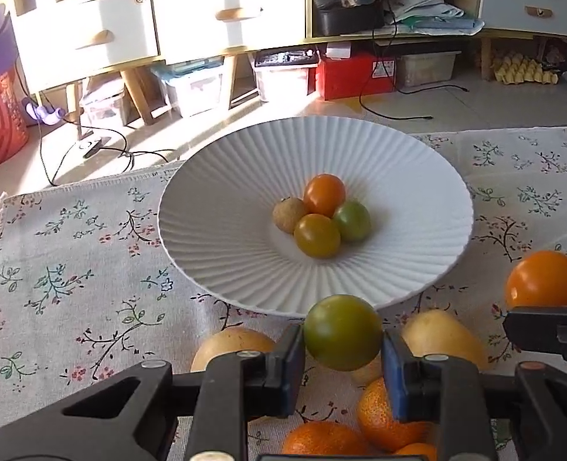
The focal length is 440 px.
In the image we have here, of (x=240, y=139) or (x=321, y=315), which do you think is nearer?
(x=321, y=315)

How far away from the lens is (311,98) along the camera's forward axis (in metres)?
1.23

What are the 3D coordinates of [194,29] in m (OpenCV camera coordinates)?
(-0.236, -0.504, 1.008)

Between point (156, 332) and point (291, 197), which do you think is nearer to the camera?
point (156, 332)

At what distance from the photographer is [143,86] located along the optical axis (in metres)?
1.15

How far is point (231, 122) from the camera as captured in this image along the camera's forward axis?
3.767 ft

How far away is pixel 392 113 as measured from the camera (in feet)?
3.74

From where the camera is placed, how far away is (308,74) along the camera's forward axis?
119.8 centimetres

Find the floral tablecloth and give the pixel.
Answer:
(62, 257)

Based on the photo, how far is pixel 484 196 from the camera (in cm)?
33.7

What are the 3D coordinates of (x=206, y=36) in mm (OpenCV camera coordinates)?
(-209, -491, 1029)

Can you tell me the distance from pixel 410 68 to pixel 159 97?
0.75 metres

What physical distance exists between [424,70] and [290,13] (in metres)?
0.47

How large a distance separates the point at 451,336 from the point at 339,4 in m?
1.06

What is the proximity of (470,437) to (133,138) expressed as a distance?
1187 millimetres

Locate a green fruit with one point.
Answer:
(342, 320)

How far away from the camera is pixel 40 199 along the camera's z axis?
0.36 metres

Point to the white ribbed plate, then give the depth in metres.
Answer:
[238, 269], 0.261 metres

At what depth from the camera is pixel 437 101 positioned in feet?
3.93

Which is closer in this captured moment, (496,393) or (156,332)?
(496,393)
